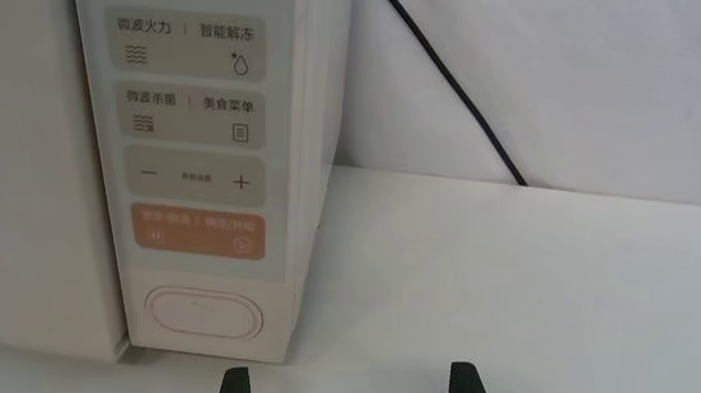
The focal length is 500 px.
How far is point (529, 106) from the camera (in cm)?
46.0
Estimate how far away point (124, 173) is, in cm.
20.6
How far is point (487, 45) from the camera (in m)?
0.438
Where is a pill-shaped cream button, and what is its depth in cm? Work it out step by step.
Position in the image: (202, 313)
Edges: (147, 307), (262, 319)
Apparent size = sqrt((262 - 147)^2 + (319 - 307)^2) = 116 px
Actual size ≈ 5.6 cm
Distance from the camera = focal length * actual size / apparent size = 500 * 5.6 / 116 = 24.1 cm
